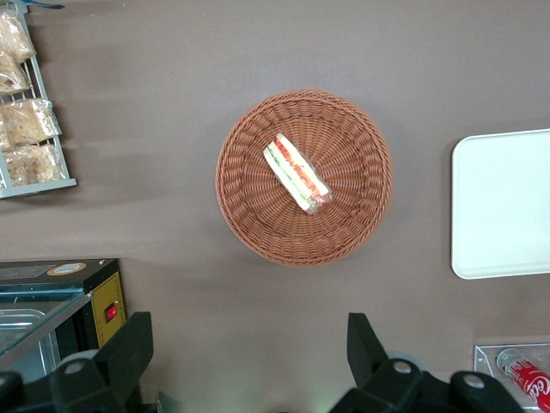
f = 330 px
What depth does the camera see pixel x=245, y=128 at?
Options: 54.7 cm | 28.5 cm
54.7 cm
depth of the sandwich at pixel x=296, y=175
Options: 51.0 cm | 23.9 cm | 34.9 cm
51.0 cm
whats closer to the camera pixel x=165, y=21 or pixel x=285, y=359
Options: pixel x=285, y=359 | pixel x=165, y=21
pixel x=165, y=21
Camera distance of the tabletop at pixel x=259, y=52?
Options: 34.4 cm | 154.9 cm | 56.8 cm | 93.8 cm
56.8 cm
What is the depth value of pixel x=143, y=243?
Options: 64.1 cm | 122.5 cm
64.1 cm
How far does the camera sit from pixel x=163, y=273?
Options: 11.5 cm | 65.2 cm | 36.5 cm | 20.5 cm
65.2 cm
